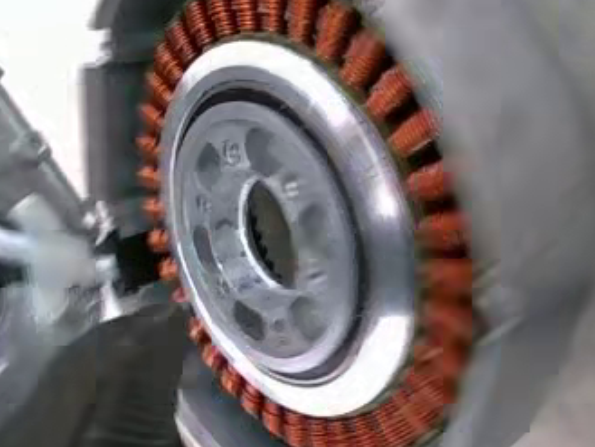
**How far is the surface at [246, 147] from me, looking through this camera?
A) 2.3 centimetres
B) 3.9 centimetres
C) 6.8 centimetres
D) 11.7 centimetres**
D) 11.7 centimetres

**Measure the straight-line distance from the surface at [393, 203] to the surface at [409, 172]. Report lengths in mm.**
5 millimetres

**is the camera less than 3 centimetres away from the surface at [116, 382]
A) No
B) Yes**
A) No

